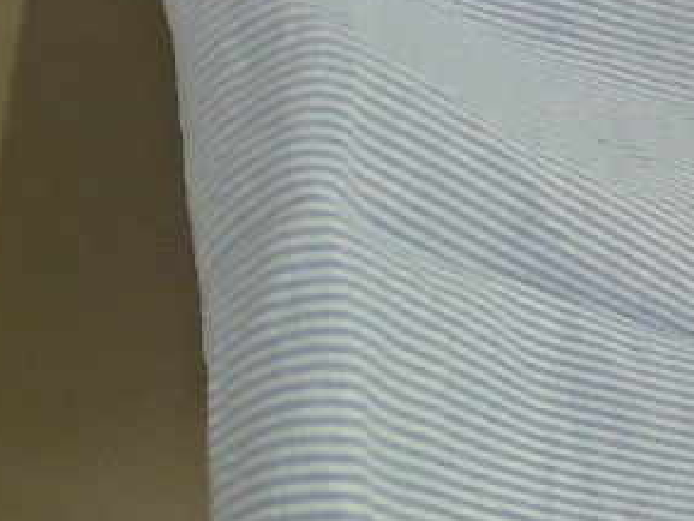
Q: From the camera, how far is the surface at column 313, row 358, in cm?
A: 19.1
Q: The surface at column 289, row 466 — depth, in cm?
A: 18.0
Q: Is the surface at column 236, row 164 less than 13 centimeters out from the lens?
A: No
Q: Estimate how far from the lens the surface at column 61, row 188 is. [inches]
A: 9.8
